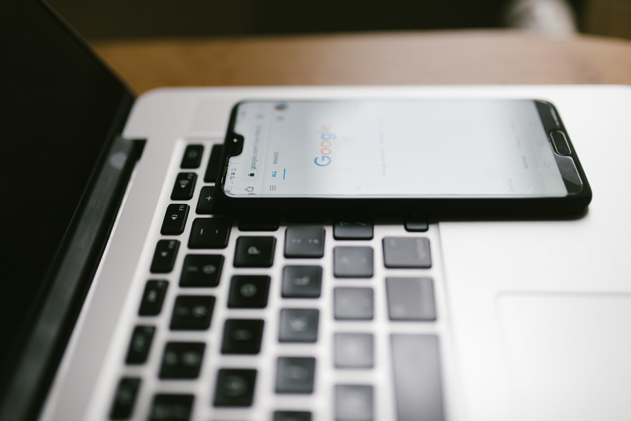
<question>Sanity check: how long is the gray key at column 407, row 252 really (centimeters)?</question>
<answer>Around 1.8 cm long.</answer>
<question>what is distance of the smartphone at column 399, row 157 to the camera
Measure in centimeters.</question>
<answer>Somewhere near 20.3 cm.</answer>
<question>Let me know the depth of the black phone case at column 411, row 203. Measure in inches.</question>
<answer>7.5 in or so.</answer>
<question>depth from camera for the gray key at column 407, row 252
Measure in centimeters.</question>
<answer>Somewhere near 18.3 cm.</answer>
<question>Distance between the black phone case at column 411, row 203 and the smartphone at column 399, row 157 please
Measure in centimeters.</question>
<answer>It's about 2.4 cm.</answer>
